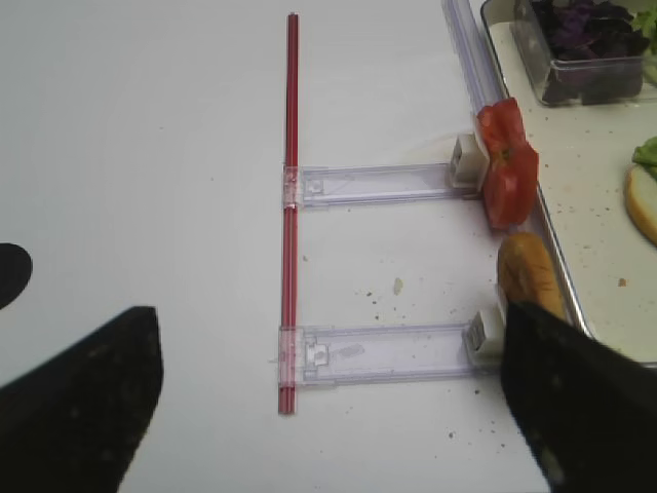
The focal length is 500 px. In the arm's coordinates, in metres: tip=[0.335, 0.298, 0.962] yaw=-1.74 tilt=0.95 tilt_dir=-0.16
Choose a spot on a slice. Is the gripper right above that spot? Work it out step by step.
Slice: pixel (640, 184)
Spot straight below the gripper: (334, 463)
Gap right in the image ≈ 0.227 m
Gap up in the image ≈ 0.183 m
Image right, in the arm's axes = (cos(yaw), sin(yaw)) = (cos(-1.74), sin(-1.74)) = (-0.168, -0.986)
Image up, in the arm's axes = (-sin(yaw), cos(yaw)) = (0.986, -0.168)
Move = gap right × image right + gap up × image up = 0.227 × (-0.168, -0.986) + 0.183 × (0.986, -0.168) = (0.142, -0.255) m
Target = tip + move = (0.335, 0.298) + (0.142, -0.255) = (0.477, 0.043) m
Length of the move = √(0.142² + (-0.255)²) = 0.292 m
Lined up (within 0.02 m)? 0.292 ≥ 0.02, so no
